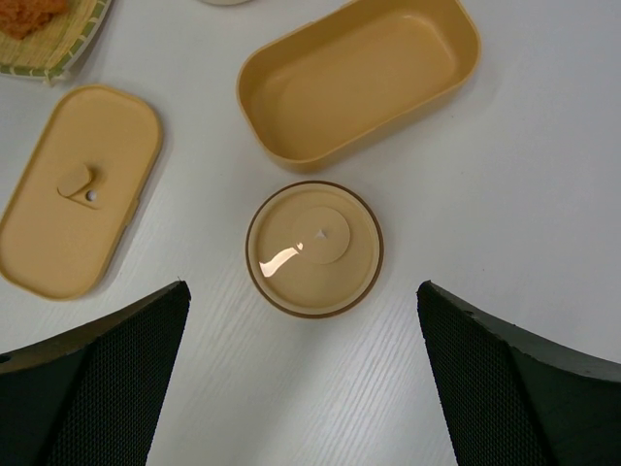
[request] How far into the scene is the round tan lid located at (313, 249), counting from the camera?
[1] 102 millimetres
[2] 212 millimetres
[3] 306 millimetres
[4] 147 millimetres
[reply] [3]
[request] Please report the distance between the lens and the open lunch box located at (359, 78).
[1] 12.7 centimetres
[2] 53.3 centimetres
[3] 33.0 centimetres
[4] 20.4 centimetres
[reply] [3]
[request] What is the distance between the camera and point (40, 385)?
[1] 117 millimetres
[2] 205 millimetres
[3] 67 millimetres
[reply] [3]
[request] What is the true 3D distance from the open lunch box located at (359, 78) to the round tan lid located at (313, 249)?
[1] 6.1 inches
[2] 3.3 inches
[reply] [1]
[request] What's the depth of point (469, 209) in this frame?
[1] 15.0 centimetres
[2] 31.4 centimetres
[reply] [2]
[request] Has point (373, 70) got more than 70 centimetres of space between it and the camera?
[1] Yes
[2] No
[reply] [2]
